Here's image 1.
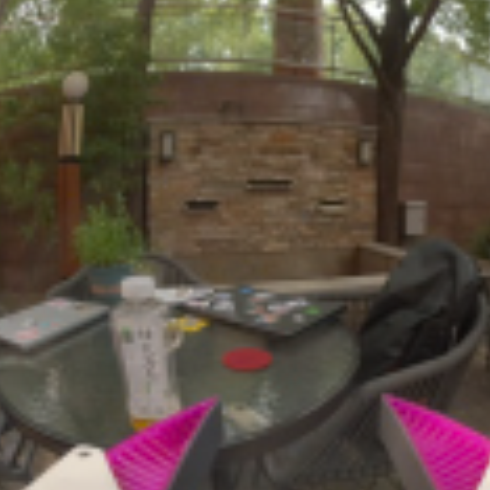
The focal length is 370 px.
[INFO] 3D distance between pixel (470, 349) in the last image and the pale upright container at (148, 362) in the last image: 0.61 m
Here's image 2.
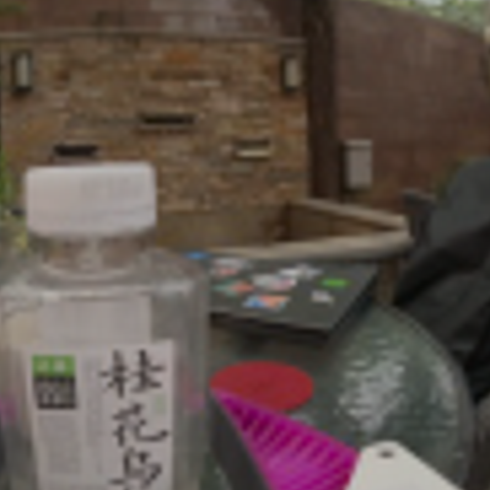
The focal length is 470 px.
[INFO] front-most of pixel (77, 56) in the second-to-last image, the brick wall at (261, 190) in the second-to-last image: pixel (77, 56) in the second-to-last image
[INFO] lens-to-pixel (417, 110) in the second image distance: 4.43 m
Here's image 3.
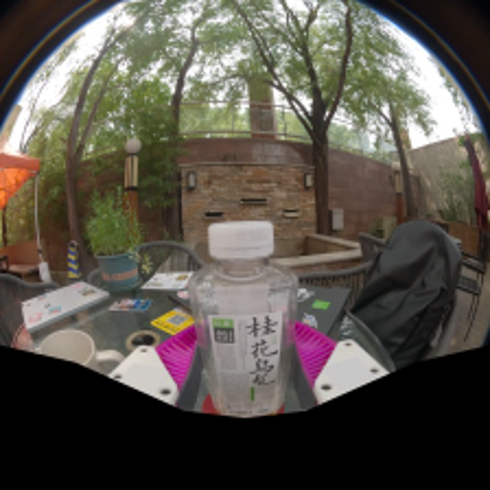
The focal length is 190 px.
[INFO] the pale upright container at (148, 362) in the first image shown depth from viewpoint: 0.40 m
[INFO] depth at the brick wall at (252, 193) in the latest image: 3.23 m
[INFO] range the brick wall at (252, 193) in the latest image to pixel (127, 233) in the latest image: 2.91 m
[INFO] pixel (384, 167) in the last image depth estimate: 3.74 m
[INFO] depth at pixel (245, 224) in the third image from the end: 3.77 m
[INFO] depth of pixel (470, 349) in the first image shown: 0.62 m
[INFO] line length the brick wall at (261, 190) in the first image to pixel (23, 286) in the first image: 2.61 m
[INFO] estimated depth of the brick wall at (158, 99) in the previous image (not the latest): 3.35 m
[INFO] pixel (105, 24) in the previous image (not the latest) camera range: 3.13 m
